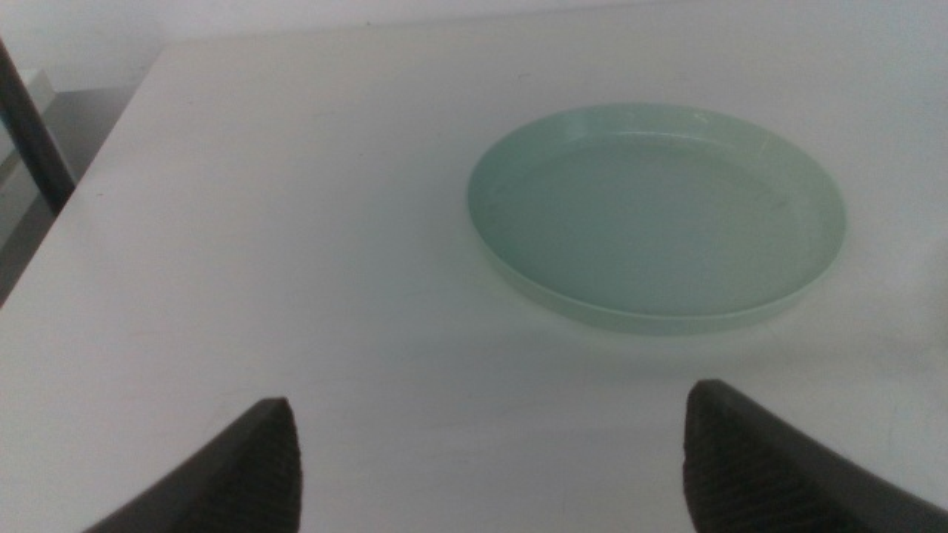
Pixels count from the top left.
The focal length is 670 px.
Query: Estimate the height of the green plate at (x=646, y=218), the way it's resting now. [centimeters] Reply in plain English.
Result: The green plate at (x=646, y=218) rises 1.6 cm from the work surface.
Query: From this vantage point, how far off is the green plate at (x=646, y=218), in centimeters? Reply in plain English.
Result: The green plate at (x=646, y=218) has a depth from the camera of 35.9 cm.
